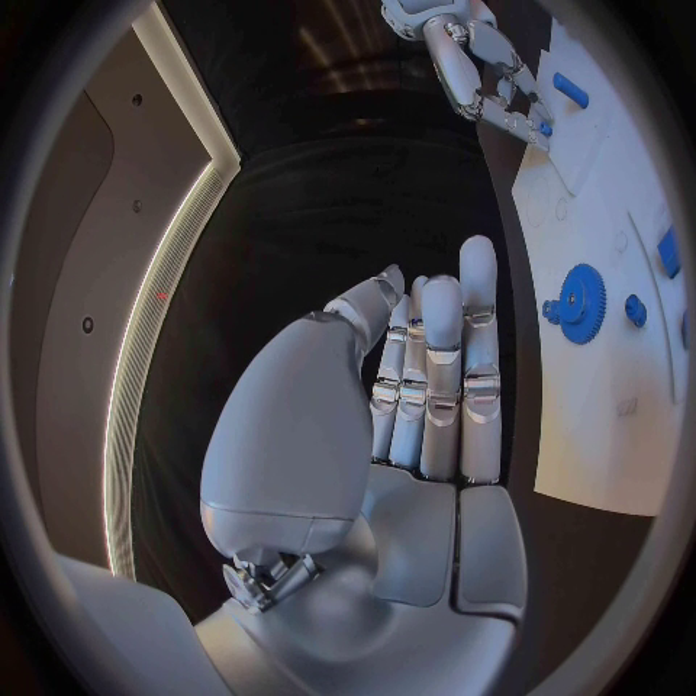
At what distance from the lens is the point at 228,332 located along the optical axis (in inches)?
29.78

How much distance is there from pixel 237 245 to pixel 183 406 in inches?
28.04

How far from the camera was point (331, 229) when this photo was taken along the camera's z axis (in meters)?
0.751

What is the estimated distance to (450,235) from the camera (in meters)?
0.619

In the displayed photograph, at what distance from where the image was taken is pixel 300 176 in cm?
91.2

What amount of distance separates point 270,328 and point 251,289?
0.692ft

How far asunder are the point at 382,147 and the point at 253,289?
2.871ft

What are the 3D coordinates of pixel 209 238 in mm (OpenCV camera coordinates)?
(-918, -573, 1009)

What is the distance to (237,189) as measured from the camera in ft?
3.577

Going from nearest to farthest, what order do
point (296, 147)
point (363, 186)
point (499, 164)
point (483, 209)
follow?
point (499, 164), point (483, 209), point (363, 186), point (296, 147)

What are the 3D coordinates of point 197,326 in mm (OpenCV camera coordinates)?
(-776, -87, 820)

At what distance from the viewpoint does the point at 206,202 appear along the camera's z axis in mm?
1052

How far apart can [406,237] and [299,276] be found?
423 millimetres

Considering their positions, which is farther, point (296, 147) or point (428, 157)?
point (296, 147)

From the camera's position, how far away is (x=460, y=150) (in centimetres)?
71.2

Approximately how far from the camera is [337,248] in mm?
719

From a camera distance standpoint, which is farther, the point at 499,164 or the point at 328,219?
the point at 328,219

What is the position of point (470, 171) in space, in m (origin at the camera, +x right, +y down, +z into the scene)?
(0.554, -0.654, 0.668)

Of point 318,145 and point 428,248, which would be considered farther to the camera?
point 318,145

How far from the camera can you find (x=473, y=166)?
67.2 cm

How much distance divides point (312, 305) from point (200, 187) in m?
1.285

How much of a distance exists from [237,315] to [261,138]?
3.889 ft

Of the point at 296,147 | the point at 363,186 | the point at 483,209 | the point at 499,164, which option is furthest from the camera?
the point at 296,147
